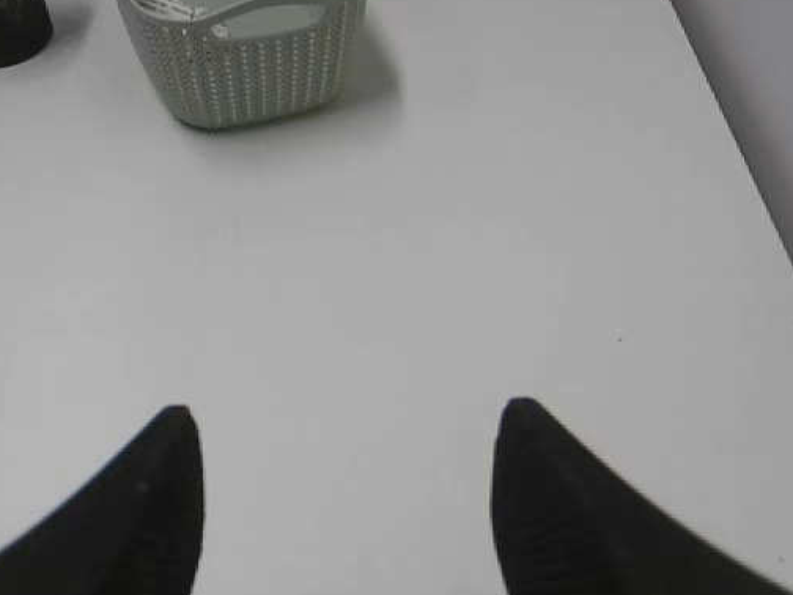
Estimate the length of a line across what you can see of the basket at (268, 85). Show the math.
Physical size ≈ 13.3 cm
Opposite edges: (131, 40), (353, 40)
Size in the image = 353 - 131 = 222 px
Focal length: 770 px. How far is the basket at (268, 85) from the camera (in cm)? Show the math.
Distance from the camera = focal length × physical size / size in the image = 770 × 13.3 / 222 = 46.1 cm
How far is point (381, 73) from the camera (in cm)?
54.1
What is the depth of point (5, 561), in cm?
7.7
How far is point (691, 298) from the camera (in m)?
0.43
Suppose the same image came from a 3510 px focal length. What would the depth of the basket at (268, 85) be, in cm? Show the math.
Distance from the camera = focal length × physical size / size in the image = 3510 × 13.3 / 222 = 210.3 cm
